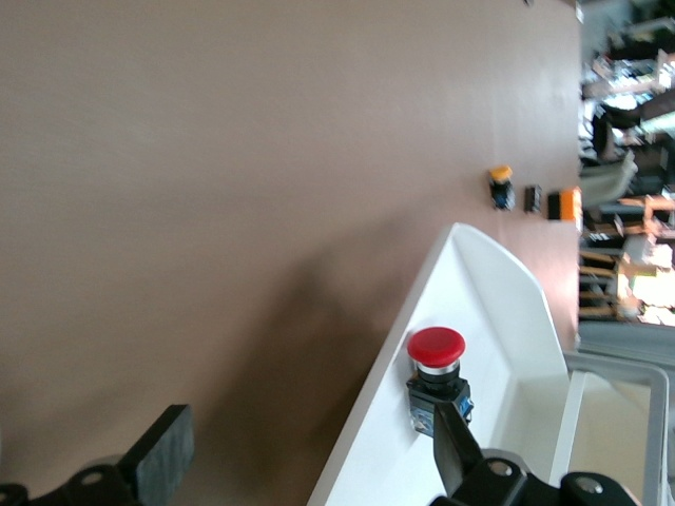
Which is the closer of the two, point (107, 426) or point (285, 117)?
point (107, 426)

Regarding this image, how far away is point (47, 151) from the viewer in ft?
0.791

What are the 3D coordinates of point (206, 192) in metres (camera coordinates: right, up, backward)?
(-0.106, 0.052, -0.323)

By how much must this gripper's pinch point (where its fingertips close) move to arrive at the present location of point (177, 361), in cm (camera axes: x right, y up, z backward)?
(-11.5, -1.7, -14.8)

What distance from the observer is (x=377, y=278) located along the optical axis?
0.509 meters

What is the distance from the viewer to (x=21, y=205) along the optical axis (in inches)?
9.18

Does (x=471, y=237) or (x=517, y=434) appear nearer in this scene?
(x=471, y=237)

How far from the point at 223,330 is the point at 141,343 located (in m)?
0.068

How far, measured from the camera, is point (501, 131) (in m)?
0.813

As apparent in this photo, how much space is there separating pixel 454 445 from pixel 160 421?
0.094 m

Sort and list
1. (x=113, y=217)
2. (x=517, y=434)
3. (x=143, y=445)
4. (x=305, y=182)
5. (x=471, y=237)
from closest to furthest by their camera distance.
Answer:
1. (x=143, y=445)
2. (x=113, y=217)
3. (x=471, y=237)
4. (x=305, y=182)
5. (x=517, y=434)

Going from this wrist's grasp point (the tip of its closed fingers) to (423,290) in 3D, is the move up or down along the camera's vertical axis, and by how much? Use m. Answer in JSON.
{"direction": "up", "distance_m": 0.037}

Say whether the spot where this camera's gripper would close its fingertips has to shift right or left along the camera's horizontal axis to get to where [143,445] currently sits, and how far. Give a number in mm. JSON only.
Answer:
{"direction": "left", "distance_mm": 48}

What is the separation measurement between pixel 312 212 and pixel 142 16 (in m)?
0.212

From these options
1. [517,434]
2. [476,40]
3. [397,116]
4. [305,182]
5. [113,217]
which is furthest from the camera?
[476,40]

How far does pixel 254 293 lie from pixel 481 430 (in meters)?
0.260

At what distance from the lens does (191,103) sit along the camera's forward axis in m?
0.309

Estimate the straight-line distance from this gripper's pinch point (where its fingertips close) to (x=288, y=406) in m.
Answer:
0.260

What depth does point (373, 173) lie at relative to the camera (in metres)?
0.491

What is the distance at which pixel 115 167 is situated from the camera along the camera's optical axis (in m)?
0.270

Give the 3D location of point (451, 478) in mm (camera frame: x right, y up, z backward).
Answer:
(34, -67, -123)

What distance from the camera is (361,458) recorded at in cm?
26.1

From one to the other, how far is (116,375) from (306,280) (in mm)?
190

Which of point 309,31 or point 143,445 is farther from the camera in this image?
point 309,31

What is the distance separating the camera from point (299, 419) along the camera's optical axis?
41.8 centimetres

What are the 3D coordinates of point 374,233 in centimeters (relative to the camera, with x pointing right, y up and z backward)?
(4.2, 2.9, -50.0)

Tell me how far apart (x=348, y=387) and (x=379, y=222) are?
7.90 inches
